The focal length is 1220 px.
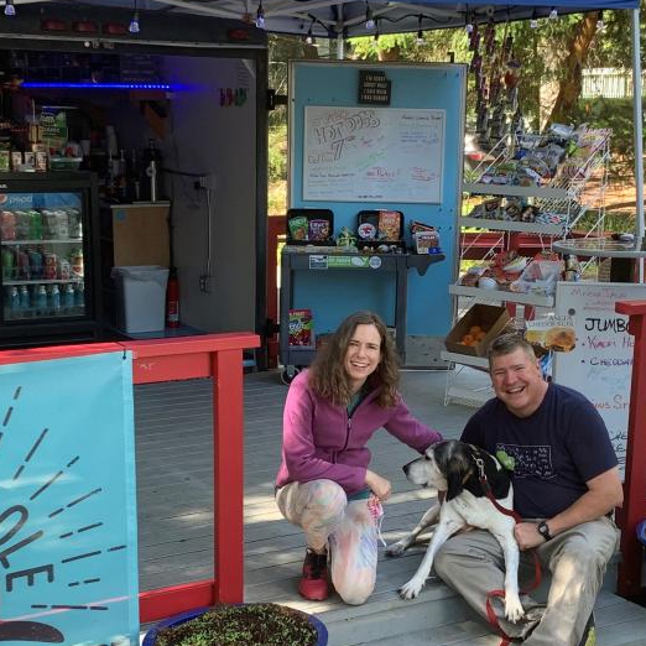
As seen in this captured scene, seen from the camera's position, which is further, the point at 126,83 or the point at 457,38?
the point at 457,38

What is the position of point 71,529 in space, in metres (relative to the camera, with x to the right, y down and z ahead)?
(-0.75, 0.61, 3.64)

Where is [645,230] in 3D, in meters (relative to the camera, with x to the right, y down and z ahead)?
(1.67, -0.48, 6.33)

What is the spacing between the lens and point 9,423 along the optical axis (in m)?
3.49

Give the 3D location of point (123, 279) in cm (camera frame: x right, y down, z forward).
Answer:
(-149, -33, 927)

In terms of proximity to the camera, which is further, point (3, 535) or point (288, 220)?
point (288, 220)

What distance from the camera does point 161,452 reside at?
6.29 metres

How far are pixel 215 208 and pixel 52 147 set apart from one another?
48.0 inches

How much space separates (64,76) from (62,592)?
6.26 metres

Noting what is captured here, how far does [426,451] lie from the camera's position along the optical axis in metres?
4.42

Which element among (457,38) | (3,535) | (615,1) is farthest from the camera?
(457,38)

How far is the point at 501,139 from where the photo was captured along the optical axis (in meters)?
7.53

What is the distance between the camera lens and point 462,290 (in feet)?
23.8

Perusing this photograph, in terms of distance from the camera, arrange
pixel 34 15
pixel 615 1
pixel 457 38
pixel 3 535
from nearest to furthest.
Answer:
pixel 3 535
pixel 615 1
pixel 34 15
pixel 457 38

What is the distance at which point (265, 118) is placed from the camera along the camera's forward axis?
27.3 feet

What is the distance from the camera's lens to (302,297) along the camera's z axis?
8188 mm

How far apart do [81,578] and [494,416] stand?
1690 millimetres

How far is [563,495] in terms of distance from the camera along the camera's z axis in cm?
445

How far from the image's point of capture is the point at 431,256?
8.06m

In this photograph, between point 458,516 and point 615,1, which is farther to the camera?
point 615,1

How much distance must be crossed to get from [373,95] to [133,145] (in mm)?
2821

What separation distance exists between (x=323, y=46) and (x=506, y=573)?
56.4 ft

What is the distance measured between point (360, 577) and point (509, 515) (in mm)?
577
